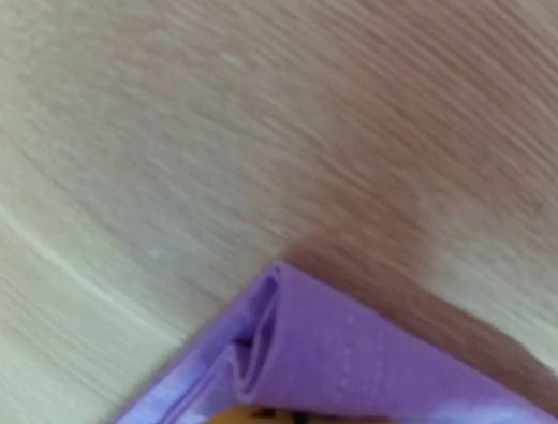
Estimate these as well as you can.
Depth check: is the spot at [488, 132] in front of the spot at [35, 269] from the camera's point of view? Yes or no?
Answer: Yes.
